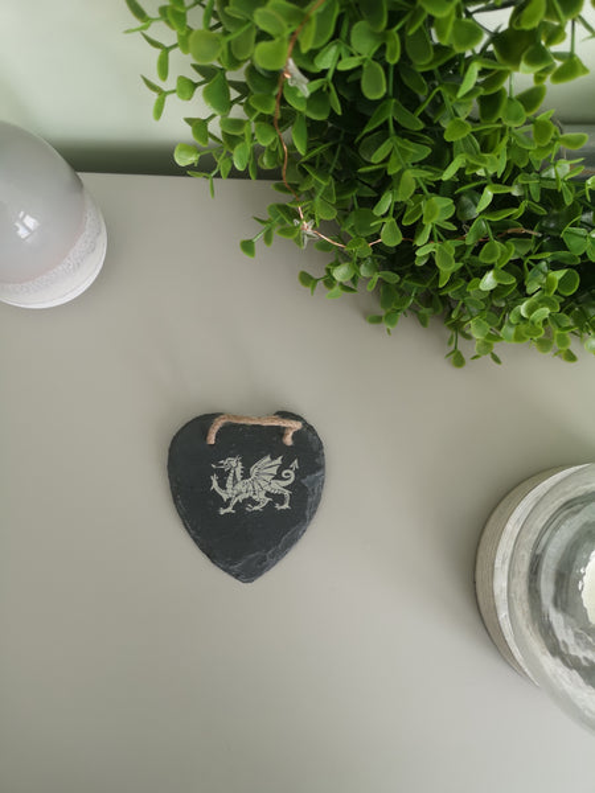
How wide should I open the fingers to get around the black slate heart? I need it in mm.

Approximately 100 mm.

What's the distance from my viewpoint to the natural twine string? I need it in mm.

Approximately 502 mm.

